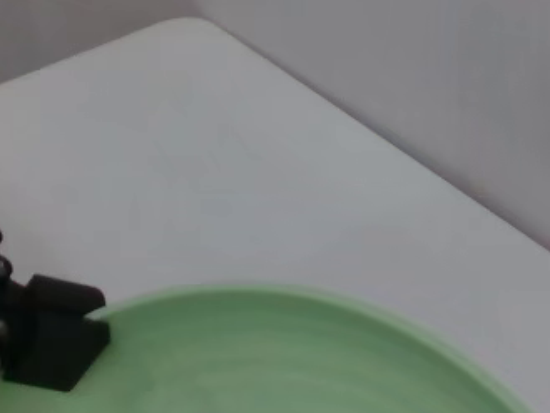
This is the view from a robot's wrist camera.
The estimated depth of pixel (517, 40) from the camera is 20in.
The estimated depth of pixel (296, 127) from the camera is 26in.
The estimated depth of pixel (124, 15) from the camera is 34in.
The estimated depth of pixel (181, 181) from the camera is 25in.
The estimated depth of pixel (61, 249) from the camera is 23in.
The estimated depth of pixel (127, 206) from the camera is 24in.
